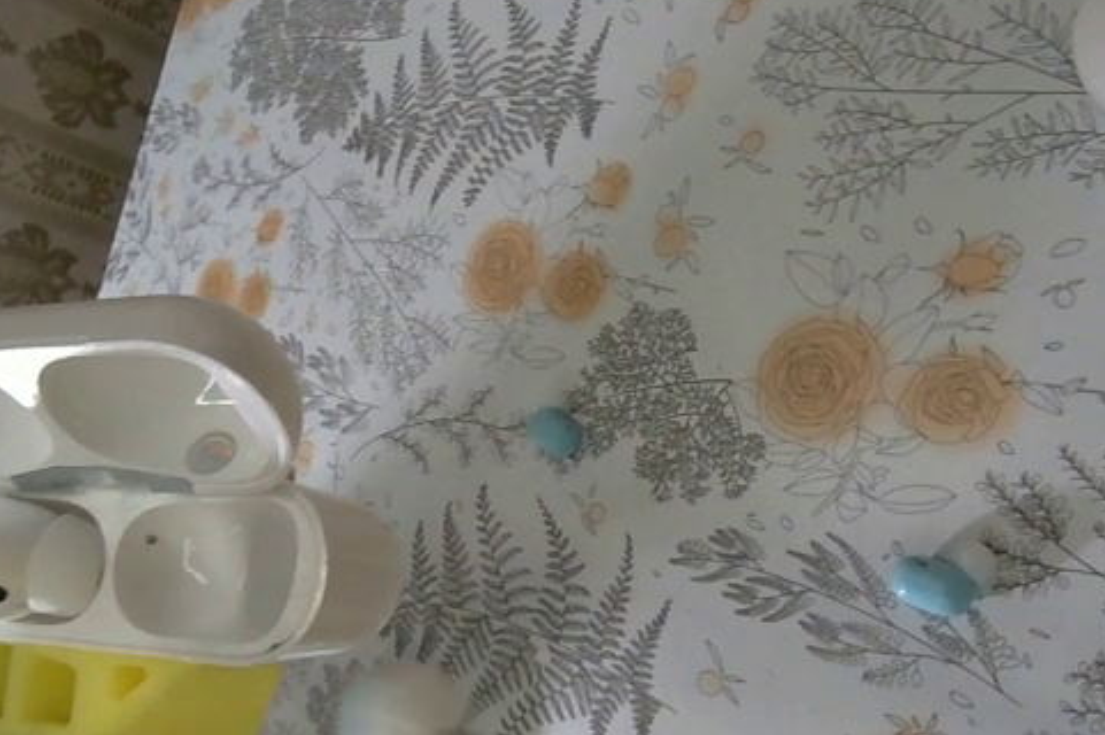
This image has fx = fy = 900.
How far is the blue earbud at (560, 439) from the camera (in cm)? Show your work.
Actual span ≈ 2.2 cm
Opposite edges: (535, 413), (575, 454)
Apparent span = √((575 - 535)² + (454 - 413)²) = 57 px
Distance = focal length × actual span / apparent span = 900 × 2.2 / 57 = 34.7 cm
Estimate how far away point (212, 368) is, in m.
0.087
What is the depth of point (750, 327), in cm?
30.2
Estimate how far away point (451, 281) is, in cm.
39.5
